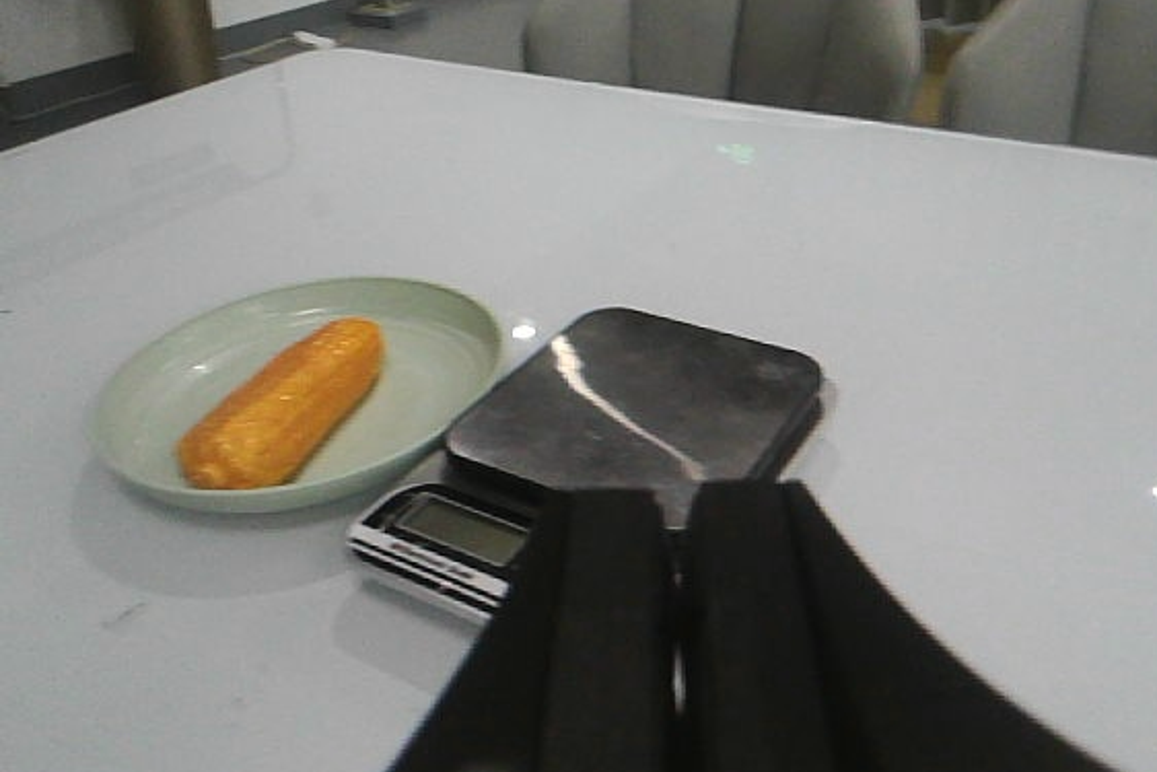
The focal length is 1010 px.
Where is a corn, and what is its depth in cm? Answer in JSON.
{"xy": [258, 437], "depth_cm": 44.7}
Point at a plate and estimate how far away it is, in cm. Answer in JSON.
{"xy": [441, 338], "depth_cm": 57.2}
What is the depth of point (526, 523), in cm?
41.3
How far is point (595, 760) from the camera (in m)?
0.07
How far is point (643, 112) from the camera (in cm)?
95.4
